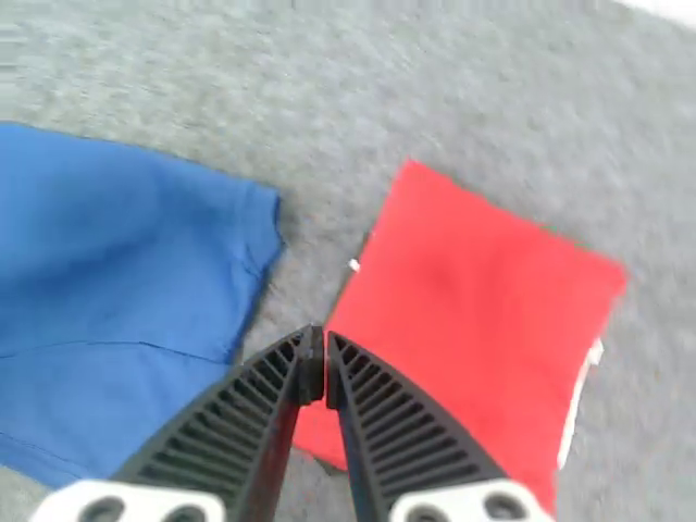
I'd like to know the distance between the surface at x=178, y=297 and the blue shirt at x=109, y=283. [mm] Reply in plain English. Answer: The distance separating the surface at x=178, y=297 and the blue shirt at x=109, y=283 is roughly 40mm.
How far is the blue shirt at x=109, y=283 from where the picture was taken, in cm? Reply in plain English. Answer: Seen from the camera, the blue shirt at x=109, y=283 lies at a depth of 29.5cm.
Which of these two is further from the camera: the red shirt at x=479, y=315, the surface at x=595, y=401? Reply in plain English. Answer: Of the pair the red shirt at x=479, y=315 and the surface at x=595, y=401, the one farther out is the surface at x=595, y=401.
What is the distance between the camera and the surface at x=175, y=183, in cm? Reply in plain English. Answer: The surface at x=175, y=183 sits 31.2cm from the camera.
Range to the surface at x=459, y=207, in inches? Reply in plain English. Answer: The surface at x=459, y=207 lies at roughly 11.2in from the camera.
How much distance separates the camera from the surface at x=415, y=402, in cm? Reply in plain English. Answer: The range from the camera to the surface at x=415, y=402 is 10.1cm.
